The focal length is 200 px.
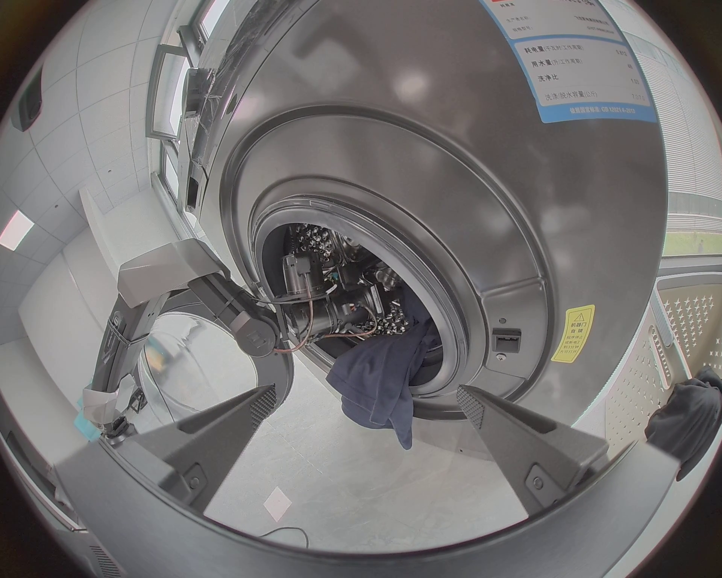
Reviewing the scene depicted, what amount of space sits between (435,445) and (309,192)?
0.616m

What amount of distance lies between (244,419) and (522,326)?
0.565 ft

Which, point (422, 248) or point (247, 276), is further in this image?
point (247, 276)

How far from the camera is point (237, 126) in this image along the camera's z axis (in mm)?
123

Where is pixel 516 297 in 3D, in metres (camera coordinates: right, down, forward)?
(0.099, 0.006, 0.104)

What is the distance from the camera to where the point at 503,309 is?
11.6 centimetres

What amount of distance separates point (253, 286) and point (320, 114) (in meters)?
0.351

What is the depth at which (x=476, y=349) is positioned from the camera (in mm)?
152

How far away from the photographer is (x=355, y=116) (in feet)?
0.283

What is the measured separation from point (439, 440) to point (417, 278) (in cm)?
45.4

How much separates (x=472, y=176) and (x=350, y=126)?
2.89 inches

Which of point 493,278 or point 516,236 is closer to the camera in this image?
point 516,236

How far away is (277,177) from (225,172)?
0.298 feet

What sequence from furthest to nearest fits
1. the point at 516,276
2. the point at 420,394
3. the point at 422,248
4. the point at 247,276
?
the point at 247,276, the point at 420,394, the point at 422,248, the point at 516,276

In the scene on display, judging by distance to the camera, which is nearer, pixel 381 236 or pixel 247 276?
pixel 381 236

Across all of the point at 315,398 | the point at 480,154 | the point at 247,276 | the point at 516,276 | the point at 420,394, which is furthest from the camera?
the point at 315,398

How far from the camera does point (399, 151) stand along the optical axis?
0.091m

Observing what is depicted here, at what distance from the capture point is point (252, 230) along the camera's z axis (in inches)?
9.13

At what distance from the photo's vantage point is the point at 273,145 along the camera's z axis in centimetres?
12.8

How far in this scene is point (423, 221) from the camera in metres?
0.115

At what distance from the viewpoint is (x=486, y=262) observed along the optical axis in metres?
0.104

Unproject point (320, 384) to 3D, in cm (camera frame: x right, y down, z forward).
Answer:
(-17.9, 42.6, 79.9)

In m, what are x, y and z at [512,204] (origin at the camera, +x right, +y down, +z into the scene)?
(0.072, -0.040, 0.074)
